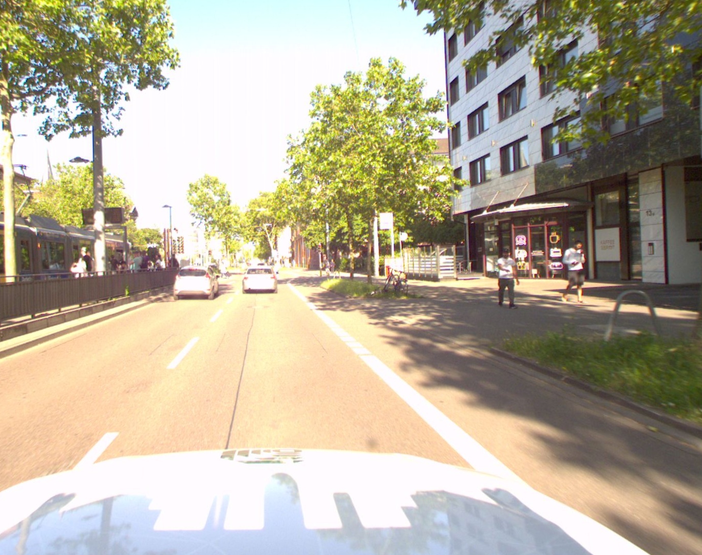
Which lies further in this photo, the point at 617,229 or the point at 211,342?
the point at 617,229

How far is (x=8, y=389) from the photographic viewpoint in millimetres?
5586

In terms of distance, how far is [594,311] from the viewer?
13495 millimetres

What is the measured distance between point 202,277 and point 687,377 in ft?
55.4

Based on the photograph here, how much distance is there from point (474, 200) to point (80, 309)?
86.6 feet

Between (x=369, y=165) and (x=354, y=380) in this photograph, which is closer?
(x=354, y=380)

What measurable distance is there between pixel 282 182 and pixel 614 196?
624 inches

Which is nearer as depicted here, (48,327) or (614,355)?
(614,355)

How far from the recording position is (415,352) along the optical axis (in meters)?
8.82

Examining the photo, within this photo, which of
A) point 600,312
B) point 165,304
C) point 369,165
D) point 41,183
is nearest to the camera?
point 600,312

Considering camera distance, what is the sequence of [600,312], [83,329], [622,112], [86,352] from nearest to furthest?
[86,352]
[622,112]
[83,329]
[600,312]

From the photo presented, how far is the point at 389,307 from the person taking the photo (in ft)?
55.7

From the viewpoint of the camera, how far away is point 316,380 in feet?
21.8

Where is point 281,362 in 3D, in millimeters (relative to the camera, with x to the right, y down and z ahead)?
(-1125, 1293, 7715)

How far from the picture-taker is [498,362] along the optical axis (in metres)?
8.08

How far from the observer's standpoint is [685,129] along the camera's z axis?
709 inches

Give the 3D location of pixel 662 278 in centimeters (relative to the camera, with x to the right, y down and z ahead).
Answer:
(1101, -1, 2086)

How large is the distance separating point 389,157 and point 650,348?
18774mm

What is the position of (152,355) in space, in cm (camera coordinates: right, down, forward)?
(-342, 132, 807)

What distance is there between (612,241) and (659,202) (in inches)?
129

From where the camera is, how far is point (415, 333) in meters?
11.1

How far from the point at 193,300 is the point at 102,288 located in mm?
6097

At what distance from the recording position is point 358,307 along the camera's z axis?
17.9 m
